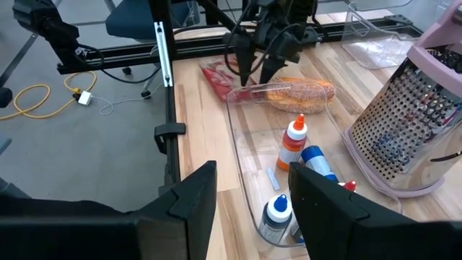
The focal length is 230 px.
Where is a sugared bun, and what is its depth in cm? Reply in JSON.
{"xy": [299, 97], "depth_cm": 46.7}
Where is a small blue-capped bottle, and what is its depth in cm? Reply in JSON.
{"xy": [276, 217], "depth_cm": 26.3}
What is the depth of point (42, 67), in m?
2.17
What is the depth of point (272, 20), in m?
0.45
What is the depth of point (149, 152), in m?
1.51
